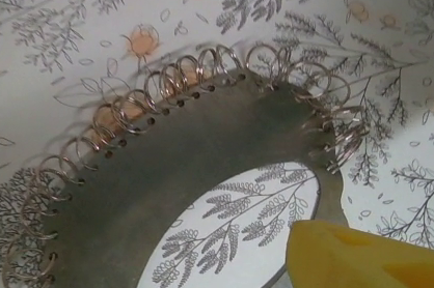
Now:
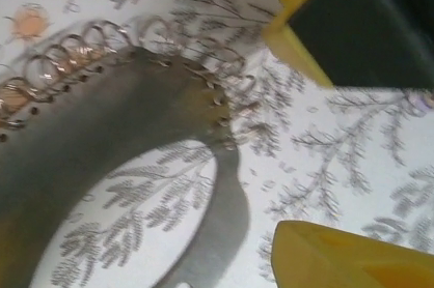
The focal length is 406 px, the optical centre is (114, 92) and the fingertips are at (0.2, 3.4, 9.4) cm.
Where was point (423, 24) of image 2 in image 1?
out of view
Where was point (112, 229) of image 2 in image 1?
[210, 238]
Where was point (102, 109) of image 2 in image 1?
[211, 124]
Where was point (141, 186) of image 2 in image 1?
[238, 201]
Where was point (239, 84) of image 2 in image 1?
[342, 112]
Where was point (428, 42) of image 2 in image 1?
out of view
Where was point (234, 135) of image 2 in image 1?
[336, 161]
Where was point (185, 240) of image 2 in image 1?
[283, 257]
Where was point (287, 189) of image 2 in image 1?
[385, 220]
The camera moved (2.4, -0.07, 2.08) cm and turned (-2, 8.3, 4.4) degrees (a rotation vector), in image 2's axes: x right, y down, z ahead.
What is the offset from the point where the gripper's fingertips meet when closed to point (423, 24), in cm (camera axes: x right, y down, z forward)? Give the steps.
Match in image 1: out of view, so can't triangulate
Depth by eye ≈ 13.1 cm
Right of the camera = (x − centre x) × depth ÷ focal length = (423 − 114) × 13.1 ÷ 406 = 10.0 cm
Down from the camera = (y − centre y) × depth ÷ focal length = (24 − 92) × 13.1 ÷ 406 = -2.2 cm
Offset = (right, down, depth) − fingertips = (10.0, -2.2, 13.1) − (0.2, 3.4, 9.4) = (9.8, -5.6, 3.7) cm
Between the fingers? no
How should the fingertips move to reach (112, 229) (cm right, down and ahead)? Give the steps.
Match in image 1: (210, 238)
Lens distortion: small
Without the rotation = (210, 238) rotated by (2, -8.3, -4.4) degrees = (159, 214)
Disparity in x = 159 − 112 = 47 px
Pixels from centre = 159 − 114 = 45 px
Depth = (focal length × move right − pixels from centre × move ahead) ÷ disparity = (406 × 2.4 − 45 × 2.08) ÷ 47 = (974.4 − 93.6) ÷ 47 = 880.8 ÷ 47 = 18.7 cm
Right of the camera = (x − centre x) × depth ÷ focal length = (112 − 114) × 18.7 ÷ 406 = -0.1 cm
Down from the camera = (y − centre y) × depth ÷ focal length = (229 − 92) × 18.7 ÷ 406 = 6.3 cm
Offset = (right, down, depth) − fingertips = (-0.1, 6.3, 18.7) − (0.2, 3.4, 9.4) = (-0.3, 2.9, 9.3) cm
Between the fingers? no
